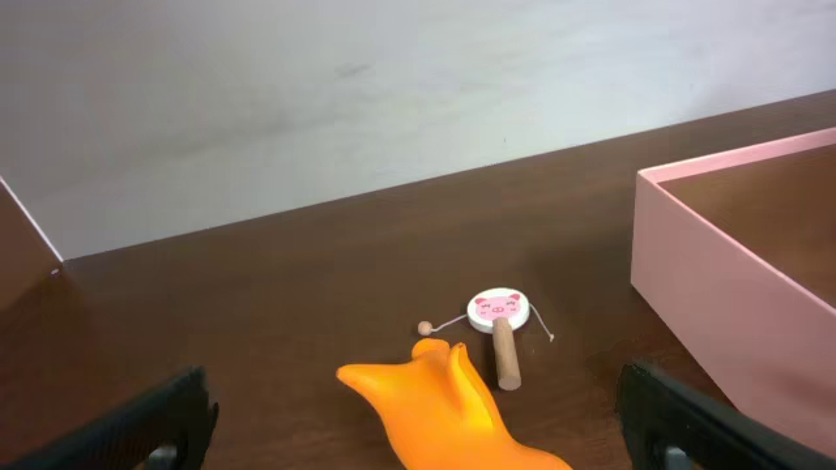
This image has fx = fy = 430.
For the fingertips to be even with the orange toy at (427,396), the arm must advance 9 centimeters.
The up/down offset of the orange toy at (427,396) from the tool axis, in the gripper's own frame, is 10 centimeters down.
